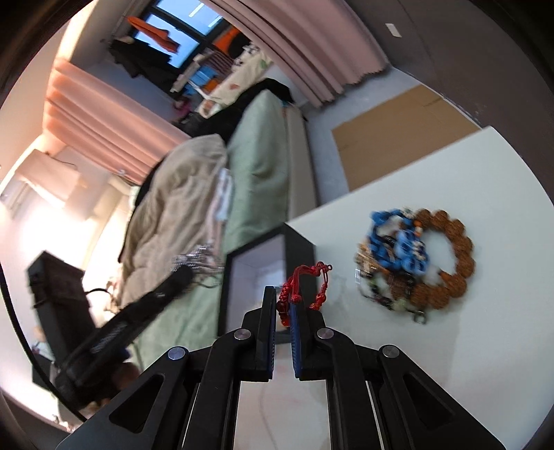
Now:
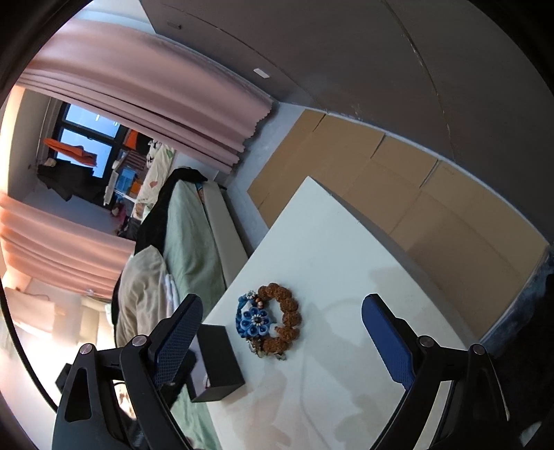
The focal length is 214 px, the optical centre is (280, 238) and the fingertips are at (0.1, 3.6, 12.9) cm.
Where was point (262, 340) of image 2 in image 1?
[414, 283]
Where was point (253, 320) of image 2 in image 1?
[415, 248]
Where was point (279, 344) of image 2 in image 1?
[444, 297]
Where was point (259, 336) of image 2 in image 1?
[413, 275]
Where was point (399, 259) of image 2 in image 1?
out of view
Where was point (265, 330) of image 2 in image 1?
[424, 269]
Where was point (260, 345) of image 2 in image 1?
[409, 290]
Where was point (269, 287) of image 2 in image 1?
[436, 214]
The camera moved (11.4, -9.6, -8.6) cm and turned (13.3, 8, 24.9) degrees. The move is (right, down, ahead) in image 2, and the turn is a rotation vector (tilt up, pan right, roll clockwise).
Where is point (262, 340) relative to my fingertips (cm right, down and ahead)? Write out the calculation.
Same point in image 1: (414, 283)
Lens distortion: too large to triangulate
Depth by eye: about 23.0 cm
Right of the camera: about -2.0 cm
Down from the camera: about 12.1 cm
Offset = (right, down, depth) - fingertips = (-2.0, 12.1, 23.0) - (0.1, 3.6, 12.9) = (-2.1, 8.5, 10.1) cm
Between the fingers? no
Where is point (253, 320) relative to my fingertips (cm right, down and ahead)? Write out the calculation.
Same point in image 1: (415, 248)
Lens distortion: too large to triangulate
Depth by eye: about 23.4 cm
Right of the camera: about -3.1 cm
Down from the camera: about 9.6 cm
Offset = (right, down, depth) - fingertips = (-3.1, 9.6, 23.4) - (0.1, 3.6, 12.9) = (-3.2, 6.0, 10.5) cm
Between the fingers? no
